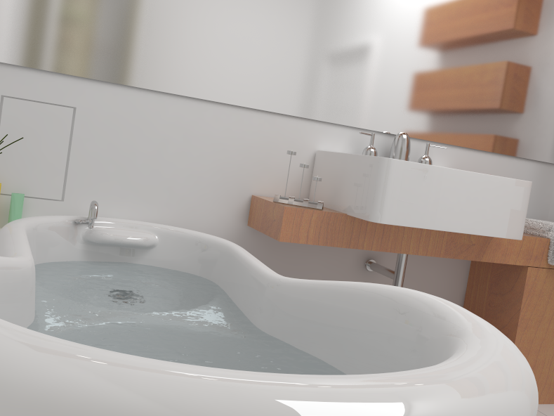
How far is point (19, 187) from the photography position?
2.16 metres

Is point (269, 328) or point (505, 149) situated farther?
point (505, 149)

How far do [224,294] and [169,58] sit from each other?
0.92 meters

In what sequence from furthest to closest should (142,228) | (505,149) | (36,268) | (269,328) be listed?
1. (505,149)
2. (142,228)
3. (36,268)
4. (269,328)

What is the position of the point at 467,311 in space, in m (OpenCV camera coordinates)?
(0.34, 0.18, 1.10)

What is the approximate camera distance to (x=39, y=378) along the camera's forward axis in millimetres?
573

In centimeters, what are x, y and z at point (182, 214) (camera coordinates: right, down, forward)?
(-36, 3, 237)

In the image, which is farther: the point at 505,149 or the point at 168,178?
the point at 505,149

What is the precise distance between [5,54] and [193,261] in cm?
93

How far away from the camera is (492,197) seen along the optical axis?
2202 mm

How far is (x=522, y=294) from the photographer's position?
2.56 metres

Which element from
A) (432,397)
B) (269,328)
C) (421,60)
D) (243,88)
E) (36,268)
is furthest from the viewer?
(421,60)

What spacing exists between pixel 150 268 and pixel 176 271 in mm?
88

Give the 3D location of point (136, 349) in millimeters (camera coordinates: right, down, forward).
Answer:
(-288, 290, 1288)

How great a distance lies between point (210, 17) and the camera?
90.7 inches

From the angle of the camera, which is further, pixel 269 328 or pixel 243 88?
pixel 243 88

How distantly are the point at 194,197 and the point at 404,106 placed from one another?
978mm

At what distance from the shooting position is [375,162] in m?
2.07

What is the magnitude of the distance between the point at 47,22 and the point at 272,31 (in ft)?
2.68

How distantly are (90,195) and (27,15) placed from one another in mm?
645

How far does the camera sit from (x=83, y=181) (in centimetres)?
223

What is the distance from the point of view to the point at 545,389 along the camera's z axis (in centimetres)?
267

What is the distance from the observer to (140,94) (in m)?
2.26
